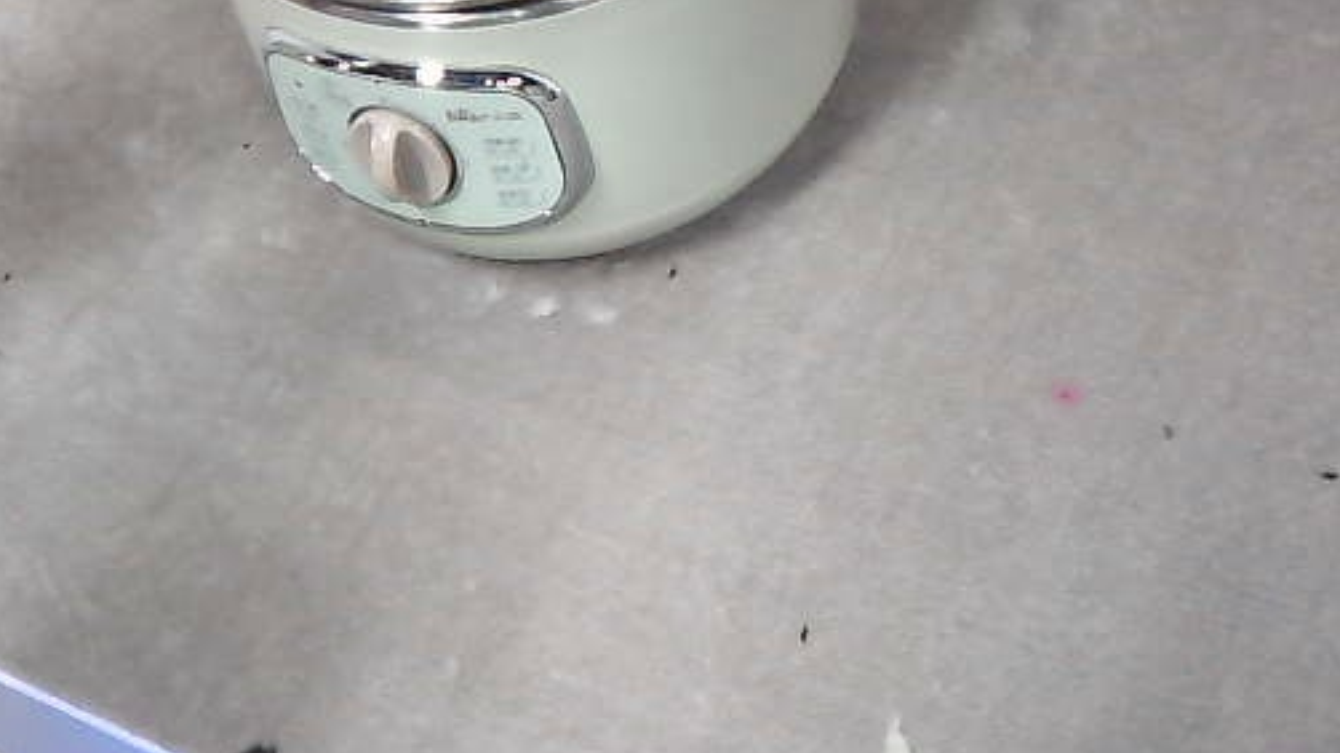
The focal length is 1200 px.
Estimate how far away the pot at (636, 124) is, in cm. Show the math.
Actual size ~ 21.3 cm
Edges: (270, 84), (834, 84)
Size in the image = 834 - 270 = 564 px
Distance = focal length * actual size / size in the image = 1200 * 21.3 / 564 = 45.3 cm
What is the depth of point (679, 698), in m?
0.41
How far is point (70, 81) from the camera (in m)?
0.58
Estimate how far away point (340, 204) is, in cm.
52.8
